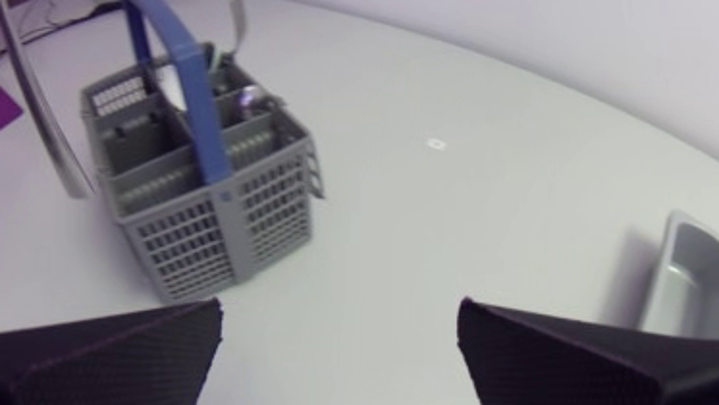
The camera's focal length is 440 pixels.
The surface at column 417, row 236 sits 400mm from the camera.
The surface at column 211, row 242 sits 307mm from the camera.
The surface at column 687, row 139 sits 541mm from the camera.
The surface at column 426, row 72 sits 612mm from the camera.
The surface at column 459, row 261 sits 379mm from the camera.
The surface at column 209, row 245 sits 307mm from the camera.
